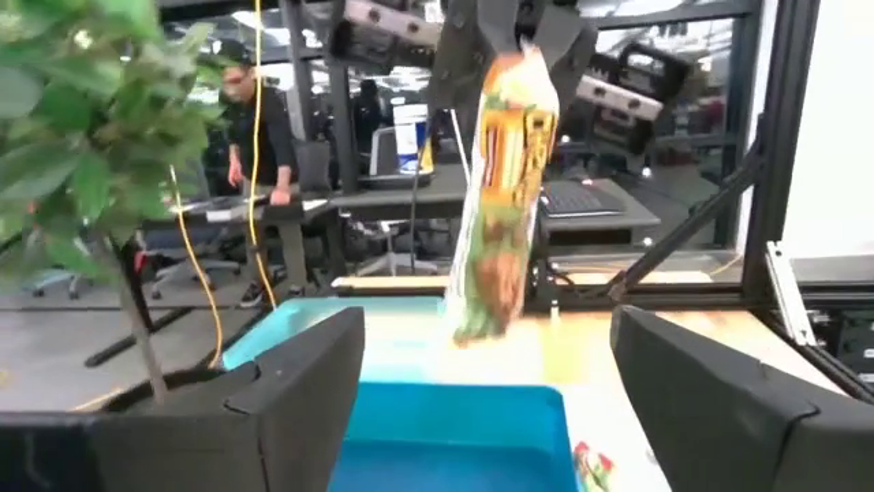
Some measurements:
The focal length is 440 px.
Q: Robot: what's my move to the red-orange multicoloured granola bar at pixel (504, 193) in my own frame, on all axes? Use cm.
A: 1.2 cm right, 2.1 cm up and 5.7 cm forward to reach the red-orange multicoloured granola bar at pixel (504, 193).
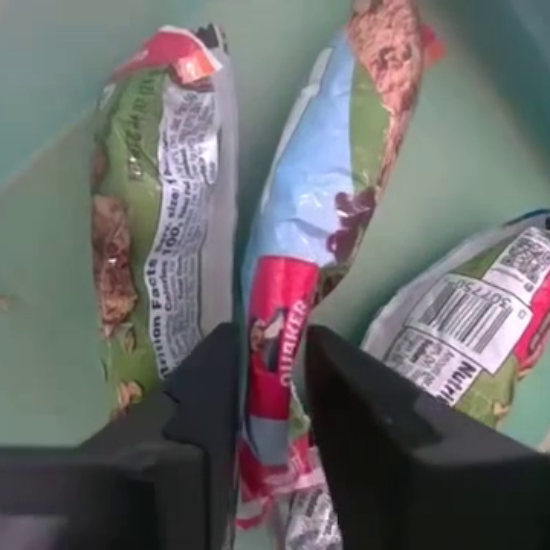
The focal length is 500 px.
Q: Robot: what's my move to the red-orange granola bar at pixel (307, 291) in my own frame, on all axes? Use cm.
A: 0.5 cm right, 1.9 cm up and 0.8 cm back to reach the red-orange granola bar at pixel (307, 291).
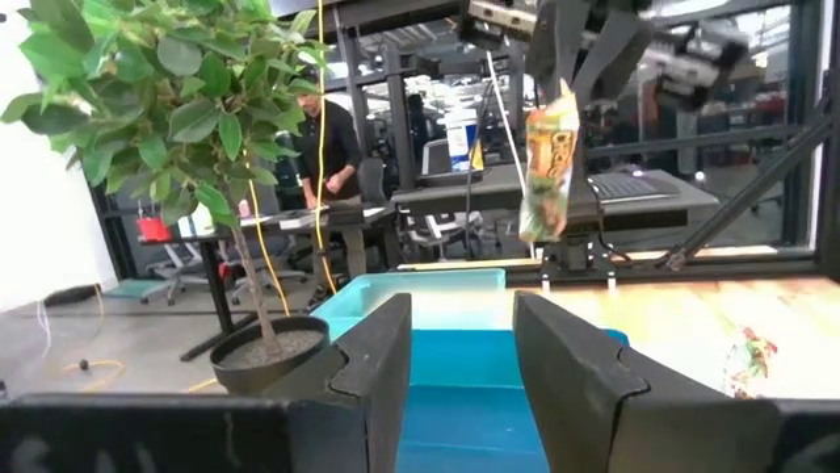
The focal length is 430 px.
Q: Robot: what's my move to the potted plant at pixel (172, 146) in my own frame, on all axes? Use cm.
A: 19.7 cm left, 1.5 cm up and 22.1 cm forward to reach the potted plant at pixel (172, 146).
